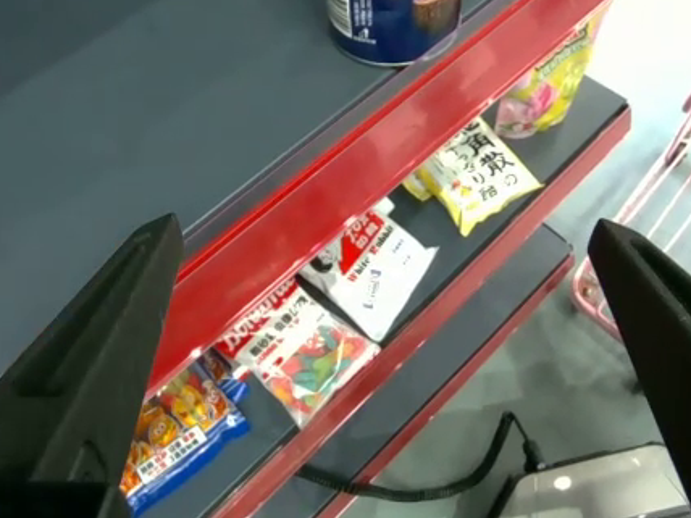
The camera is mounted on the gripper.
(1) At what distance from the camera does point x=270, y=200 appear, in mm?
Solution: 231 mm
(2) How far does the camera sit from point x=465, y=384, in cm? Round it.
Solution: 109 cm
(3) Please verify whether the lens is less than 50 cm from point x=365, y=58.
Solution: yes
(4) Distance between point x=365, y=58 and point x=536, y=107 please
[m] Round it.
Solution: 0.50 m
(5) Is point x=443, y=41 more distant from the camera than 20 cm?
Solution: yes
